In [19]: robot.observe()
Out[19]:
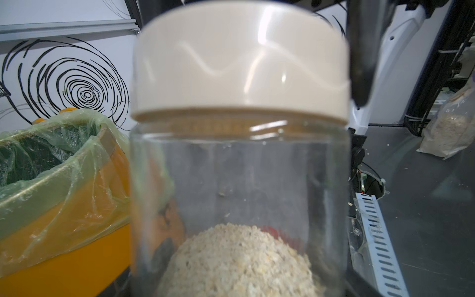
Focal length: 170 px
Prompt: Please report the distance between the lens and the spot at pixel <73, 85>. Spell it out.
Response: Fifty-five centimetres

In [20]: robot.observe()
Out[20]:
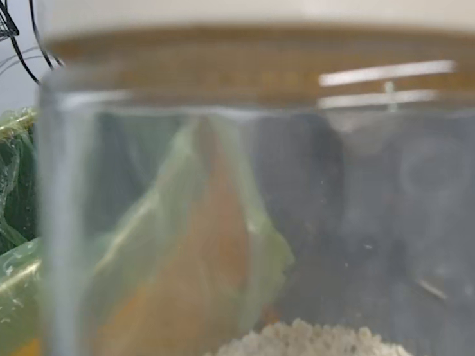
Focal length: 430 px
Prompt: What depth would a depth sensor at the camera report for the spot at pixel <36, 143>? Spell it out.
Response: Thirty-eight centimetres

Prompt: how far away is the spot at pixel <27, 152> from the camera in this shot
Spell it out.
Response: Thirty-eight centimetres

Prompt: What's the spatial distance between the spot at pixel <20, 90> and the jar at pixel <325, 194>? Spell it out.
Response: Sixty-six centimetres

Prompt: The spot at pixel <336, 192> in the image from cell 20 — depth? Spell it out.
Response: Eight centimetres

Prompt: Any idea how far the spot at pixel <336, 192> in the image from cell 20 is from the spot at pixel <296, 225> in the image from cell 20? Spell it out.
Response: One centimetre

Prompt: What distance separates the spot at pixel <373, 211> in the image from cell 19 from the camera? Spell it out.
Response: Thirty-six centimetres

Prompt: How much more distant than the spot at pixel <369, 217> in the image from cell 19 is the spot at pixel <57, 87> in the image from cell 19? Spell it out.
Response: Seventeen centimetres

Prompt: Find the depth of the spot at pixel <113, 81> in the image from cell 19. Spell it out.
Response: Sixty-six centimetres

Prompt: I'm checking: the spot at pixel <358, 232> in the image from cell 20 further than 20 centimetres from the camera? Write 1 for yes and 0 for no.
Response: 0

